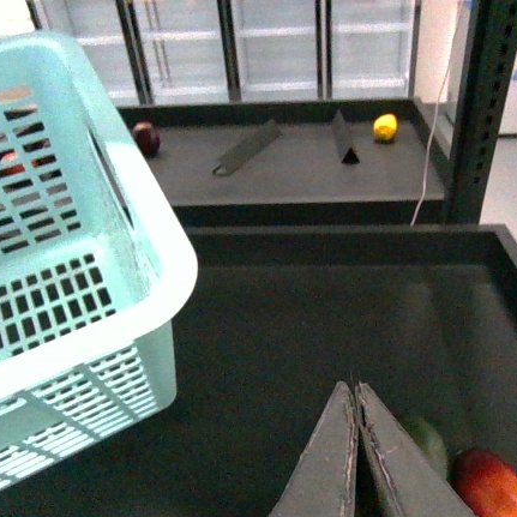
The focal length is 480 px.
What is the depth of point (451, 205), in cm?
85.3
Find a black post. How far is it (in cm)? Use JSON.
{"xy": [484, 108], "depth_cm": 72.8}
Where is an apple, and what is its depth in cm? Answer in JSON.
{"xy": [505, 510], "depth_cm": 43.8}
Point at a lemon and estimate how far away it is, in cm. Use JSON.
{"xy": [385, 126], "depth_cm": 136.3}
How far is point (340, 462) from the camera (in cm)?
7.5
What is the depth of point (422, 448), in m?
0.495
